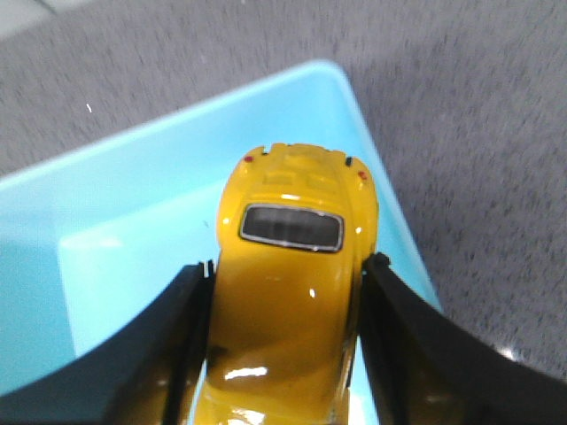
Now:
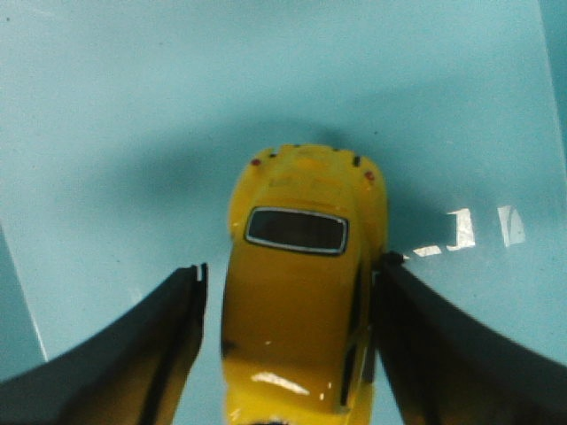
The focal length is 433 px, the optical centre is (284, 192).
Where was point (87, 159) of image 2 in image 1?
hidden
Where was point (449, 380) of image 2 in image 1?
on the gripper
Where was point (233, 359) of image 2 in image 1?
moved
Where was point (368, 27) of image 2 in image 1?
hidden
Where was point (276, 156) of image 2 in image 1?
moved
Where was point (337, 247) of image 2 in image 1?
moved
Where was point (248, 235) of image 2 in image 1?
moved
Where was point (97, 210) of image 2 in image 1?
hidden
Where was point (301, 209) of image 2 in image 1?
moved
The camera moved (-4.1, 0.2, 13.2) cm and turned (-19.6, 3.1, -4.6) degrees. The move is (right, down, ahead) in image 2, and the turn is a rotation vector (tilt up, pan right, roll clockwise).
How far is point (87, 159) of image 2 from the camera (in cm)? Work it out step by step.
In image 1: hidden, so can't triangulate
Depth by eye ≈ 17.7 cm
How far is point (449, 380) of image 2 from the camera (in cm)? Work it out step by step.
In image 1: it moves with the camera, so can't triangulate
Depth by eye ≈ 7.9 cm
